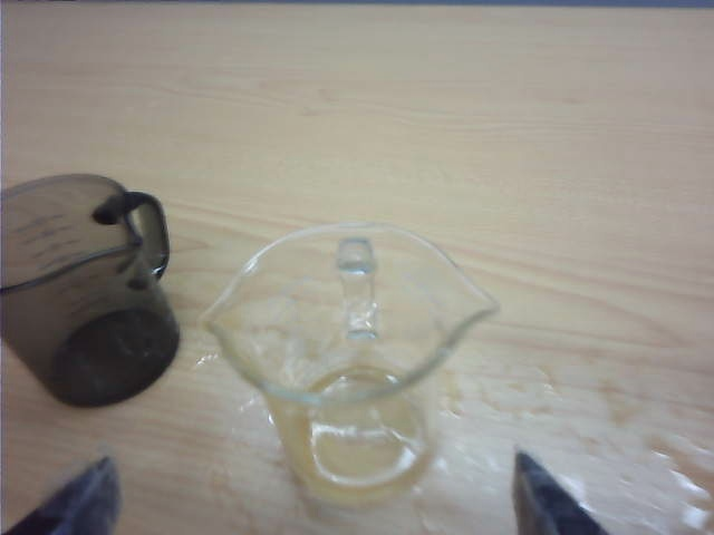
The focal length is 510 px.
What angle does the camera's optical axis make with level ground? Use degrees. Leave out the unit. 43
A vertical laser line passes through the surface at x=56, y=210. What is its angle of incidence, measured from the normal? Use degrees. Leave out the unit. 72
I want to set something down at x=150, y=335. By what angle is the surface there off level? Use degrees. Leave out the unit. 90
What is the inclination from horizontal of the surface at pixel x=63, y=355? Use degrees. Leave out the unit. 87
